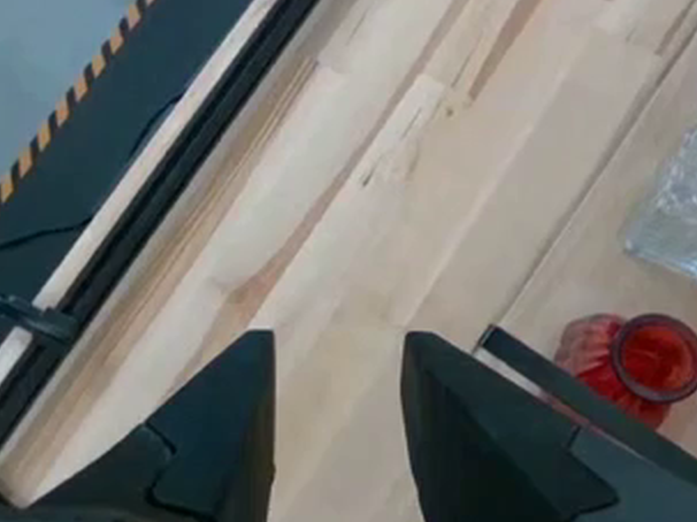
pixel (530, 435) or pixel (286, 346) in front = pixel (530, 435)
depth at pixel (316, 219) = 51cm
pixel (550, 70) ↔ pixel (530, 435) distance = 49cm
camera depth of pixel (550, 70) = 53cm
